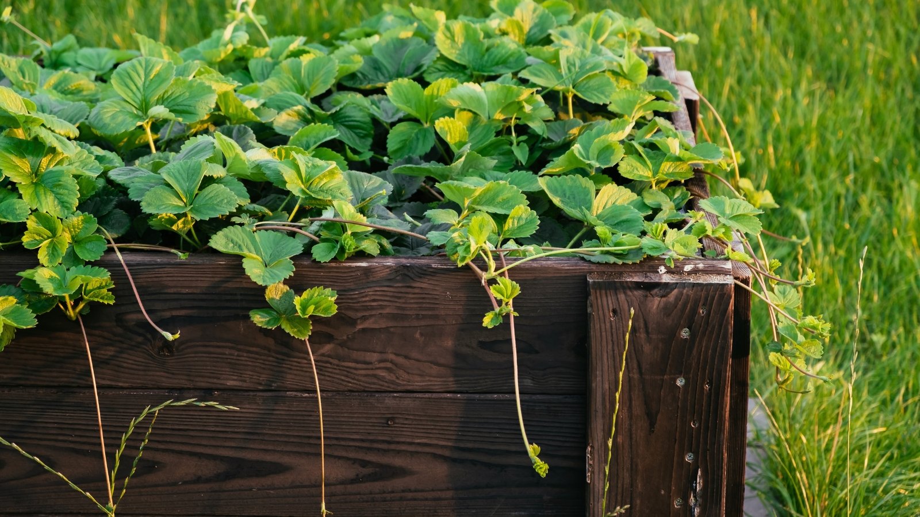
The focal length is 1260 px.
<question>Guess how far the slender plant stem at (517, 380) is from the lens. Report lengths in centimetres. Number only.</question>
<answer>146.3</answer>
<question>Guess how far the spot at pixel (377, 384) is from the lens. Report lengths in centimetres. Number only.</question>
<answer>149.7</answer>
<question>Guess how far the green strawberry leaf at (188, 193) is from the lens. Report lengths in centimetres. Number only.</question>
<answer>146.4</answer>
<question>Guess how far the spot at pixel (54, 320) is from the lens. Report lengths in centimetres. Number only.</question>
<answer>149.4</answer>
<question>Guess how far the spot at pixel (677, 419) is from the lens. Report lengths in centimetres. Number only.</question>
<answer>145.5</answer>
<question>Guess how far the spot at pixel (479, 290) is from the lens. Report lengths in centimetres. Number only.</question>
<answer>144.8</answer>
